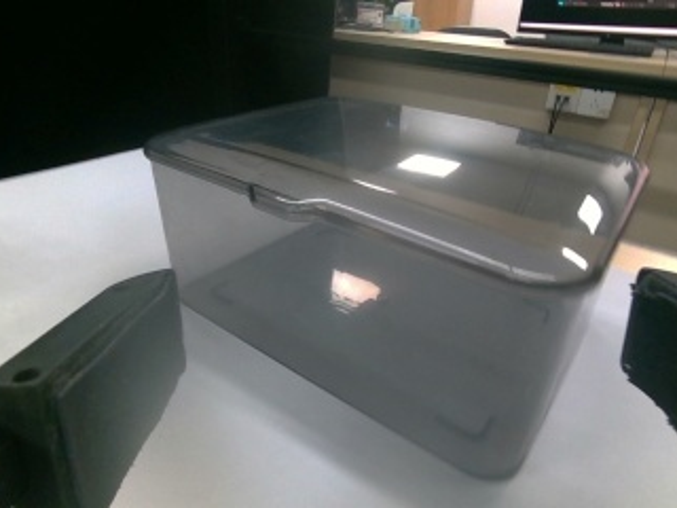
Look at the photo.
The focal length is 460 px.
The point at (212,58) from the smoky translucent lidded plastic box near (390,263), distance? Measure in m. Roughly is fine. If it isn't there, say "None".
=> 1.5
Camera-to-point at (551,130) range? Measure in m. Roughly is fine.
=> 1.3
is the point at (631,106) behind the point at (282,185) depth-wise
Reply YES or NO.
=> YES
